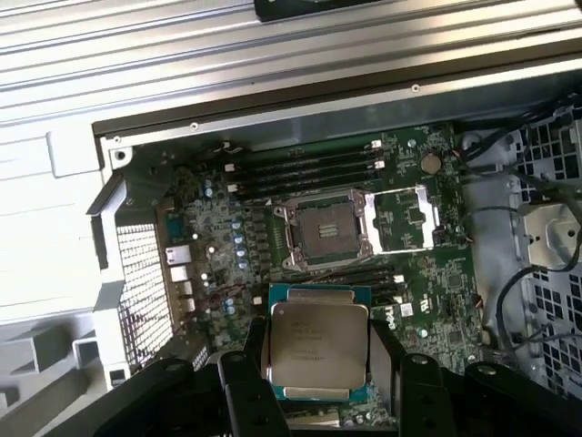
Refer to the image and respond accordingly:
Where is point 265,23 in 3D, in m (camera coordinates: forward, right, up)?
(0.385, -0.029, 0.215)

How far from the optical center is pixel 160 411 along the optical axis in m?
0.094

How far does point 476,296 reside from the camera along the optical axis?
0.365 m

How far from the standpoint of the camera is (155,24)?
390mm

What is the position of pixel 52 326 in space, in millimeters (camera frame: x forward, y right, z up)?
(398, -268, -116)

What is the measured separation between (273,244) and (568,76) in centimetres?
27.4

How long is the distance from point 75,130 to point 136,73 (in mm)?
203

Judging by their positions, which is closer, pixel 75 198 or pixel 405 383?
pixel 405 383

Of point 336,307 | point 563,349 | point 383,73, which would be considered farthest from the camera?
point 563,349

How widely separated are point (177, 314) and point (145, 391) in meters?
0.277

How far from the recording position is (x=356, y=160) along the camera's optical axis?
366mm

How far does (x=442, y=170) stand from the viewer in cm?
36.9

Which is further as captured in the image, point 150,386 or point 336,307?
point 336,307

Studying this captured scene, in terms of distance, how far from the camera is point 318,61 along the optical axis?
38.6 cm

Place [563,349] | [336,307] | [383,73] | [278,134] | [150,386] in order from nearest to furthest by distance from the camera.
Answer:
[150,386] < [336,307] < [383,73] < [278,134] < [563,349]

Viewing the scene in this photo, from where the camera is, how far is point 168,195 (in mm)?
358

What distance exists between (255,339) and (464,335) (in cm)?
30.5

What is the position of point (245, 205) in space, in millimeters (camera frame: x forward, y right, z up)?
(373, -47, 18)

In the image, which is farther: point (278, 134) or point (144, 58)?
point (144, 58)

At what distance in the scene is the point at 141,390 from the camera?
9.2 centimetres

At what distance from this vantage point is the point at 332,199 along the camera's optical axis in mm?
371

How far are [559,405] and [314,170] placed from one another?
0.301 m

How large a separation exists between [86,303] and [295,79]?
34.2 centimetres
